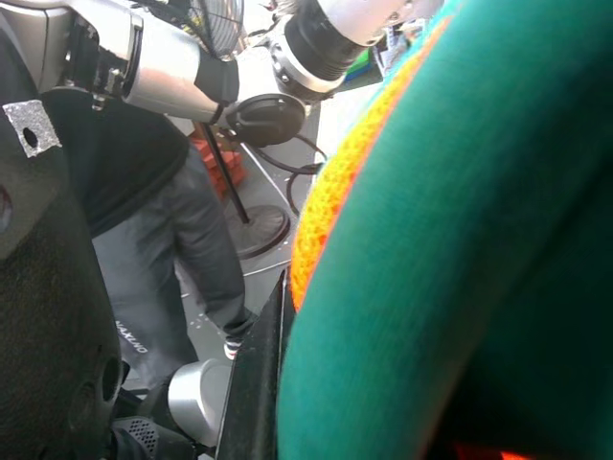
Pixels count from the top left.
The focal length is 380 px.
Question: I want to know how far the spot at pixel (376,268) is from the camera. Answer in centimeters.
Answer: 5.2 centimeters

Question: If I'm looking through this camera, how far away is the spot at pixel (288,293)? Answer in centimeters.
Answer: 7.7 centimeters

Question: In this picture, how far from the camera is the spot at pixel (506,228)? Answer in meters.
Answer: 0.051 meters

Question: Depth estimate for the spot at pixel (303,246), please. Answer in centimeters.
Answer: 6.9 centimeters

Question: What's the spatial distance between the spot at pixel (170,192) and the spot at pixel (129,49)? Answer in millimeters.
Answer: 448 millimeters

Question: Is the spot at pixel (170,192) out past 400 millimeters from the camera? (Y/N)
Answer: Y

